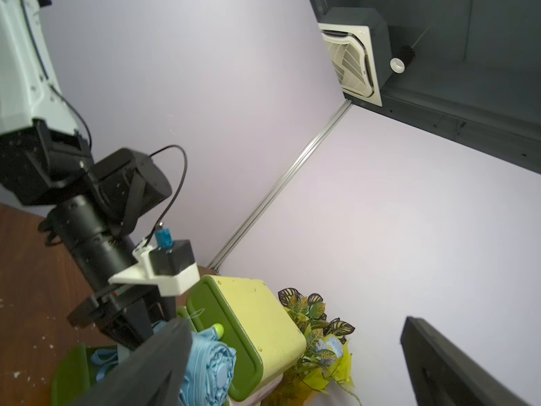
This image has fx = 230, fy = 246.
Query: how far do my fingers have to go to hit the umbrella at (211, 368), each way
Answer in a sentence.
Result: Move the gripper 80 mm to the left, 167 mm down and 80 mm forward.
